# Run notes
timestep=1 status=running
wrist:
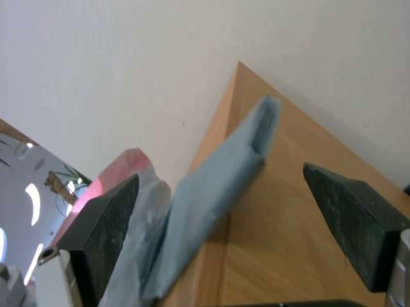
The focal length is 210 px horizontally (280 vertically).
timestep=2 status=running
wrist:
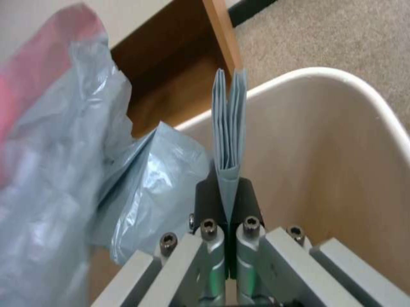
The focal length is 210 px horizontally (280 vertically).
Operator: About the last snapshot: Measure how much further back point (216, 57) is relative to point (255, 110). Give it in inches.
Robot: 13.1 inches
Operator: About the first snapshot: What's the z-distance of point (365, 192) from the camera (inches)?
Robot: 3.6 inches
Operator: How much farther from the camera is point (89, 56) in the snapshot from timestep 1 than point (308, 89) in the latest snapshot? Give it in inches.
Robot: 9.9 inches
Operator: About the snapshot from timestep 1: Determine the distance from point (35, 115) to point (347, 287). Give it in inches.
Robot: 26.9 inches
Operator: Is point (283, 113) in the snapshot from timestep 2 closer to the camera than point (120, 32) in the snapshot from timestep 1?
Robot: Yes
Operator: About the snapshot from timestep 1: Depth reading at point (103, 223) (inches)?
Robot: 3.4 inches
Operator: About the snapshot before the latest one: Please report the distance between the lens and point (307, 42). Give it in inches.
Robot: 14.6 inches
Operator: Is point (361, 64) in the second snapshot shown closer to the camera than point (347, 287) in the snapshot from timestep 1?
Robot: No
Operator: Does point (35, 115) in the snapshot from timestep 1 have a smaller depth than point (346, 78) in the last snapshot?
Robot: No
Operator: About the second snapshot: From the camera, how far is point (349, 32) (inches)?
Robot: 19.5 inches
